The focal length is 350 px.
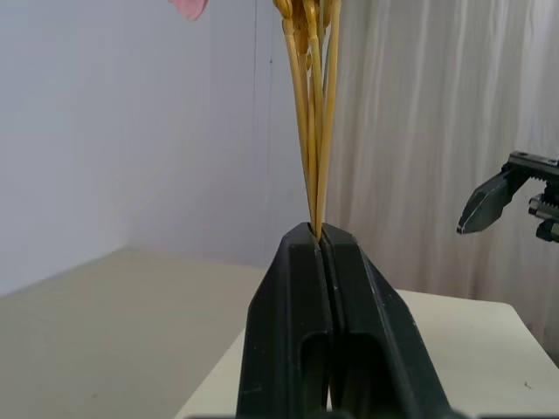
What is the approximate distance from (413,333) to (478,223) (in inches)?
7.64

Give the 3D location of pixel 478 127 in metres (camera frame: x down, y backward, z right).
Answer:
(-0.296, -1.193, 0.694)

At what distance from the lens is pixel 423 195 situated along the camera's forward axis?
1305mm

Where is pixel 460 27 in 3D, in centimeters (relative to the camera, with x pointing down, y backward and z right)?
(-62.8, -115.5, 61.5)

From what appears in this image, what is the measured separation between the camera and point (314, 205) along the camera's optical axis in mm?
82

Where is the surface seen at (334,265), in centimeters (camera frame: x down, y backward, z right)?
(1.1, -7.2, 1.2)

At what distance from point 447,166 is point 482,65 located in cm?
35.5

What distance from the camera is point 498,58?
1.131 m

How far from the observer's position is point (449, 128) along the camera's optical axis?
1.228 meters

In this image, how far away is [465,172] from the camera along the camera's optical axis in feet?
4.048

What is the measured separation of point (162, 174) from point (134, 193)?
0.094 m

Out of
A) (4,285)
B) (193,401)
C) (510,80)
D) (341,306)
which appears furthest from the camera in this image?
(510,80)

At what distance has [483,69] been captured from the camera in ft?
3.785

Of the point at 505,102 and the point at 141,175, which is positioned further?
the point at 505,102

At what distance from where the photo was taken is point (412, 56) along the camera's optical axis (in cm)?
123.0

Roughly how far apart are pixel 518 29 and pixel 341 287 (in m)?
1.416

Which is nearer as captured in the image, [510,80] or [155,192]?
[155,192]

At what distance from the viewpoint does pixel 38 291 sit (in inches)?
23.15

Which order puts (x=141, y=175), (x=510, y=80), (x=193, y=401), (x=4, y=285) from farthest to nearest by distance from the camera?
(x=510, y=80) > (x=141, y=175) > (x=4, y=285) > (x=193, y=401)

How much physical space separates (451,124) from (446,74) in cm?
17.4

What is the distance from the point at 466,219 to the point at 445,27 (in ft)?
4.051

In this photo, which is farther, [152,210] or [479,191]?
[152,210]

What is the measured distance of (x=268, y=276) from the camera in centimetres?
7.3
